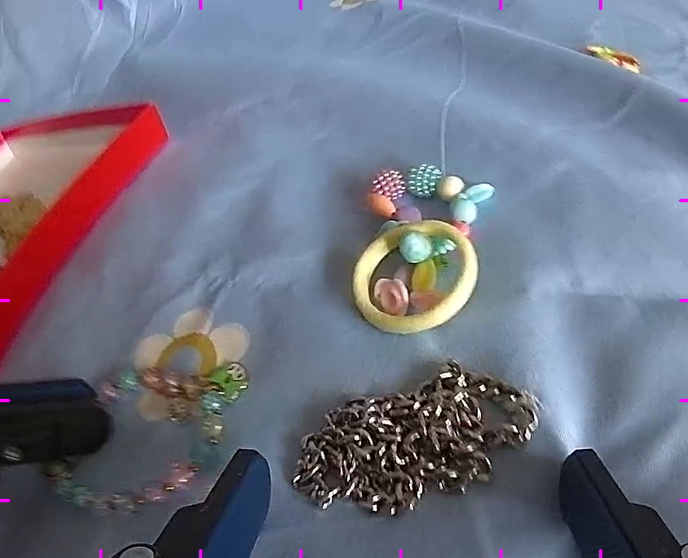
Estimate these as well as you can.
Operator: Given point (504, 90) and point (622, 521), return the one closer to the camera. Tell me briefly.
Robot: Point (622, 521).
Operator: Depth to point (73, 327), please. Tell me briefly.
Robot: The camera is 7.6 inches from point (73, 327).
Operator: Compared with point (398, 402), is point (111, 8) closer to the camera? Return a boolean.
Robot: false
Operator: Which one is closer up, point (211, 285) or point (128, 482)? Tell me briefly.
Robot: Point (128, 482) is in front.
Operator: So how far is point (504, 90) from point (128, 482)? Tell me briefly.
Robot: Somewhere around 8.5 inches.
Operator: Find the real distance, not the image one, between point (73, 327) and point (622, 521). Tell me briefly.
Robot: 8.2 inches or so.
